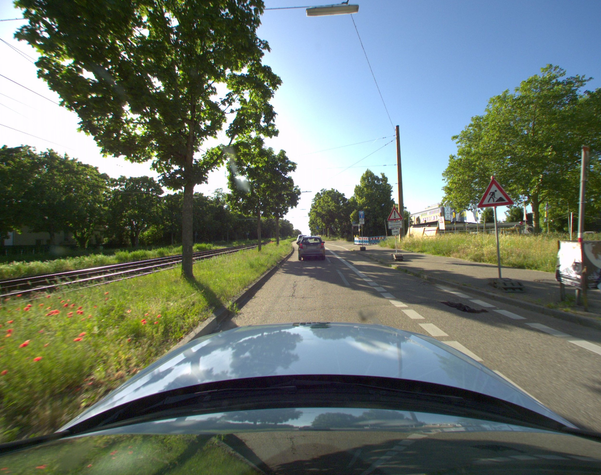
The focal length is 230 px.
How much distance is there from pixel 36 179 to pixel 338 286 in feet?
120

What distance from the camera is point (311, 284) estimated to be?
24.0ft

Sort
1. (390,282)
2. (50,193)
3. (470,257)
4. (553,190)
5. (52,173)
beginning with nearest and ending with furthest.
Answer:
(390,282) → (470,257) → (553,190) → (50,193) → (52,173)

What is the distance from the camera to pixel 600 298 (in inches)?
180

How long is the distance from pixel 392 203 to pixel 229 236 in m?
55.4

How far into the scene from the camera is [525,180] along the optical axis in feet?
62.7

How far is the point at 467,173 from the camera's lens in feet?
81.0

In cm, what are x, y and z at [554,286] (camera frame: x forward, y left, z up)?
(563, -640, -122)

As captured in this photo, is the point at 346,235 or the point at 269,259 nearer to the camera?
the point at 269,259

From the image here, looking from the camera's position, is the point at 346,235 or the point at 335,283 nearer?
the point at 335,283

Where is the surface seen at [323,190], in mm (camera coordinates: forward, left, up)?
(60113, -5995, 12087)

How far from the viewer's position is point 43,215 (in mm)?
25257

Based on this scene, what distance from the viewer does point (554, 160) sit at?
20181 mm

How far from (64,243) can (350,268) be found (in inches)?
2277

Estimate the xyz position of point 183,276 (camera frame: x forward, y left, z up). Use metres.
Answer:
(7.16, 3.53, -1.14)

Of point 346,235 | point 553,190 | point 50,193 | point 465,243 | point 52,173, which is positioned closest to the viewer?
point 465,243

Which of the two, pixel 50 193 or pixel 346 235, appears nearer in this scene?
pixel 50 193

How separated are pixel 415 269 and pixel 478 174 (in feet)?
68.8

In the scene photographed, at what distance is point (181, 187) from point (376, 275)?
718 centimetres

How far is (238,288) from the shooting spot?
5.85m

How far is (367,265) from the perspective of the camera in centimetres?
1163

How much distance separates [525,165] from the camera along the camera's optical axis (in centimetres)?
2165

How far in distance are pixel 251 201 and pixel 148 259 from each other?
9300 millimetres
